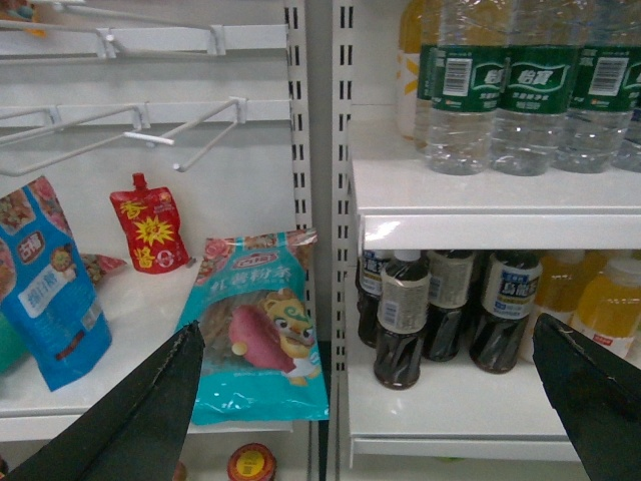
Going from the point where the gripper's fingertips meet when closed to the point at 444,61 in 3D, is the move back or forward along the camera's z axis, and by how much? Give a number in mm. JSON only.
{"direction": "forward", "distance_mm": 271}

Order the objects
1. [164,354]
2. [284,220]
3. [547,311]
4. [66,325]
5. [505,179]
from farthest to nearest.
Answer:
[284,220] > [547,311] > [66,325] > [505,179] > [164,354]

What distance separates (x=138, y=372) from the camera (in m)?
0.080

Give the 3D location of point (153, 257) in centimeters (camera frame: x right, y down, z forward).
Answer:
(-30.3, 1.4, 69.7)

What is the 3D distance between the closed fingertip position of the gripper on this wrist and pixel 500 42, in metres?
0.358

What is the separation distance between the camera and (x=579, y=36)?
35.0cm

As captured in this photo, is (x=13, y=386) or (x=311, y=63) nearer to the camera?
(x=13, y=386)

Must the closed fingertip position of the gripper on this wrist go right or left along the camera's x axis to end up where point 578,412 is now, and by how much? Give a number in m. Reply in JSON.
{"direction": "right", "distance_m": 0.045}

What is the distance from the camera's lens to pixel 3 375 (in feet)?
1.668

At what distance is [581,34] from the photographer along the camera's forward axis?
35.1 cm

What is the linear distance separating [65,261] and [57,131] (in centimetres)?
26.0

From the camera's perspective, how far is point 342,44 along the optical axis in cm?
59.8

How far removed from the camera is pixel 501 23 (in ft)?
1.149

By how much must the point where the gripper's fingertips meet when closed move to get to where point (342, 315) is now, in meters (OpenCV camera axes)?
(0.019, 0.116, 0.748)

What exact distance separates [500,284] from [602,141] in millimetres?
195

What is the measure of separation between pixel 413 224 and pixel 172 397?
0.283 metres

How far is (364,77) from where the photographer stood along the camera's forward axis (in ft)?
2.043

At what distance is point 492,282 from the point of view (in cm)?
51.8

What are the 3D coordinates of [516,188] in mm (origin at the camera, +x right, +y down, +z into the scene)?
(177, -57, 380)

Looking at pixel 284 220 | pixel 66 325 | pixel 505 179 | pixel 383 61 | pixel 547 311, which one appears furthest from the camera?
pixel 284 220

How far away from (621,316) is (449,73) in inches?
13.96

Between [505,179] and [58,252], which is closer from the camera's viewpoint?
[505,179]

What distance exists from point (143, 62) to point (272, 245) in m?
0.342

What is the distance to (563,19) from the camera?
344 millimetres

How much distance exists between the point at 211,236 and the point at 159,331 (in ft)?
0.734

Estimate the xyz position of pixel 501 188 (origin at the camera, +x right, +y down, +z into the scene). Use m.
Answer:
(0.163, -0.057, 0.380)

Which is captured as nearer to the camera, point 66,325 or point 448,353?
point 66,325
